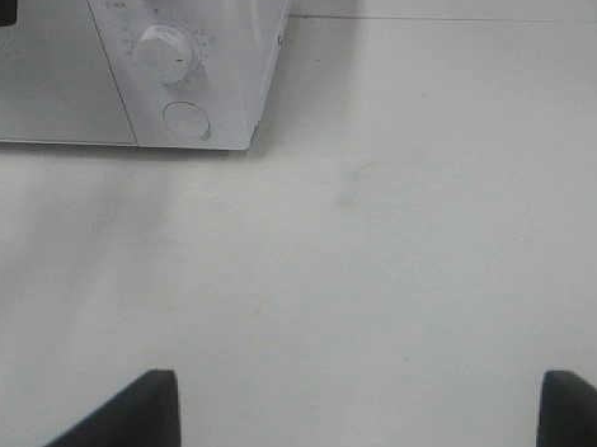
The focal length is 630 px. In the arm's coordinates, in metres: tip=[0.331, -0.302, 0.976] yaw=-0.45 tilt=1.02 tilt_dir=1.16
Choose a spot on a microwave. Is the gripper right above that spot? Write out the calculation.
Microwave: at (74, 56)
Going straight down, the gripper lands: below the image
Error right in the image ≈ -0.212 m
Error up in the image ≈ 0.351 m
Image right, in the arm's axes = (cos(yaw), sin(yaw)) = (cos(-0.45), sin(-0.45)) = (0.900, -0.435)
Image up, in the arm's axes = (-sin(yaw), cos(yaw)) = (0.435, 0.900)
Move = error right × image right + error up × image up = -0.212 × (0.900, -0.435) + 0.351 × (0.435, 0.900) = (-0.038, 0.408) m
Target = tip + move = (0.331, -0.302) + (-0.038, 0.408) = (0.293, 0.106) m
Length of the move = √((-0.038)² + 0.408²) = 0.410 m
Lined up (within 0.02 m)? 0.410 ≥ 0.02, so no
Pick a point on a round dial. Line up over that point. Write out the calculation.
Round dial: at (164, 47)
Going straight down, the gripper lands: below the image
Error right in the image ≈ -0.137 m
Error up in the image ≈ 0.330 m
Image right, in the arm's axes = (cos(yaw), sin(yaw)) = (cos(-0.45), sin(-0.45)) = (0.900, -0.435)
Image up, in the arm's axes = (-sin(yaw), cos(yaw)) = (0.435, 0.900)
Move = error right × image right + error up × image up = -0.137 × (0.900, -0.435) + 0.330 × (0.435, 0.900) = (0.020, 0.357) m
Target = tip + move = (0.331, -0.302) + (0.020, 0.357) = (0.351, 0.055) m
Length of the move = √(0.020² + 0.357²) = 0.358 m
Already lined up (within 0.02 m)? 0.358 ≥ 0.02, so no
